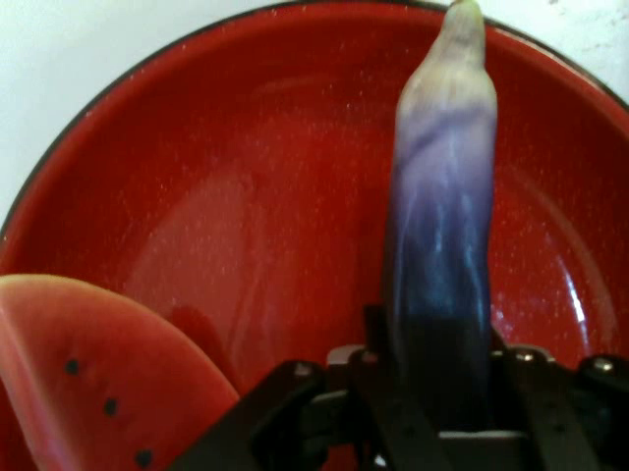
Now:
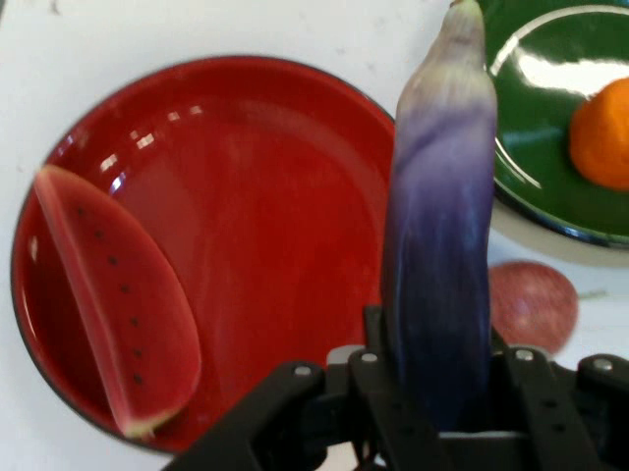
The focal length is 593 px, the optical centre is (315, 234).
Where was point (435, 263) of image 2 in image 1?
moved
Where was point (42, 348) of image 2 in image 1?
out of view
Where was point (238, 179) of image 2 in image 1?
[336, 225]
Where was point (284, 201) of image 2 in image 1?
hidden
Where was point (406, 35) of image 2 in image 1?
out of view
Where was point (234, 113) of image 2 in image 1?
[322, 107]
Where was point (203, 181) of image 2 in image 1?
[278, 230]
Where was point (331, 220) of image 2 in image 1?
[508, 297]
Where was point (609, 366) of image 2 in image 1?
on the gripper
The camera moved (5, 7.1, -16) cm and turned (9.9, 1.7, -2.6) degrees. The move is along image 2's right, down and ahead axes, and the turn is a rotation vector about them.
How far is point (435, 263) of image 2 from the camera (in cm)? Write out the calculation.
In image 1: it moved, so can't triangulate
Depth ≈ 14.0 cm
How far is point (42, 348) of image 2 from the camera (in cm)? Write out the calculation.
In image 1: out of view, so can't triangulate
Depth ≈ 32.3 cm
